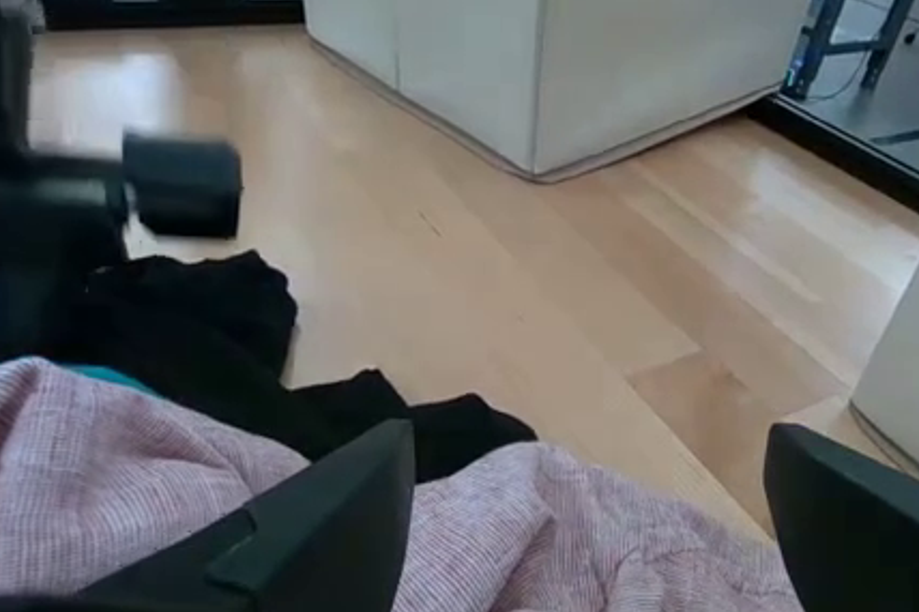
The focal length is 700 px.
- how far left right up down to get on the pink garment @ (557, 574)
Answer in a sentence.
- The move is 6 mm to the left and 55 mm down.
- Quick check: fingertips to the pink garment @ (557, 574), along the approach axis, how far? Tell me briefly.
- 40 mm more.
